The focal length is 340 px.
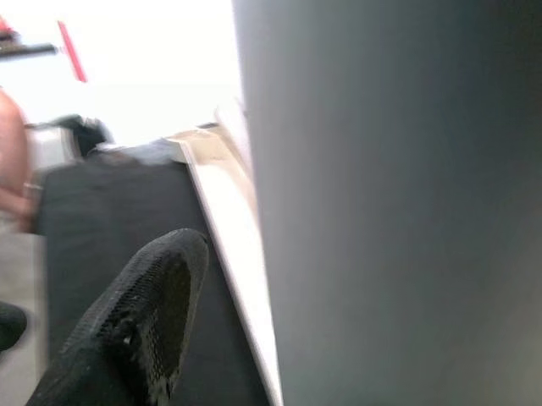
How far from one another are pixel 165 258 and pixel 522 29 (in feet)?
0.311

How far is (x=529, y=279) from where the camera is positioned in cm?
10.0

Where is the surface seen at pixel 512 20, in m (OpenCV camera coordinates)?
(0.056, -0.042, 0.080)

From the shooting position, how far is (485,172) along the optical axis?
0.328 ft

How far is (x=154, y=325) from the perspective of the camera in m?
0.064

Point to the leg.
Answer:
(398,204)

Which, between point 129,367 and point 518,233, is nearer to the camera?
point 129,367

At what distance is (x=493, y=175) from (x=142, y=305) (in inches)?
3.88

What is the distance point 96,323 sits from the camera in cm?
5.8

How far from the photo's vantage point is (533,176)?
3.65 inches

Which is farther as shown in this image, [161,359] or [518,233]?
[518,233]

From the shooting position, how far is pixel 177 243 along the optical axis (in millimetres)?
76

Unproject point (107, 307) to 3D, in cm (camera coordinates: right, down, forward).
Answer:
(-2.9, 1.9, 6.0)

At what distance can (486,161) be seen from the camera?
3.90 inches

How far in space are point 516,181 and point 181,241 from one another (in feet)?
0.301

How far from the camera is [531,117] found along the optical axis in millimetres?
92
